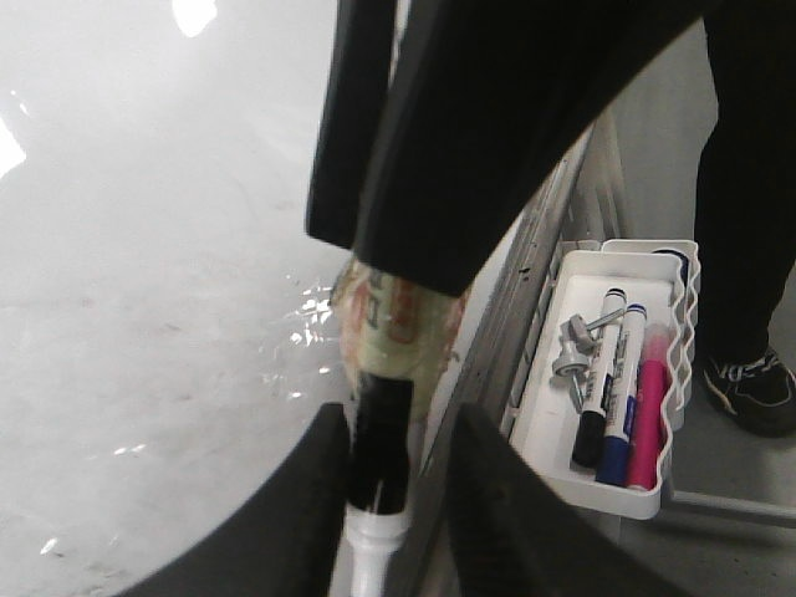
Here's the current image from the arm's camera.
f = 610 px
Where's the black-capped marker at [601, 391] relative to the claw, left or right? right
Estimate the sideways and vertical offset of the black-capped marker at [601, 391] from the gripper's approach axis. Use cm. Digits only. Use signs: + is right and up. (13.3, -13.6)
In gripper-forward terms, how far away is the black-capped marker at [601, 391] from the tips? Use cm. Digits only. 24.3
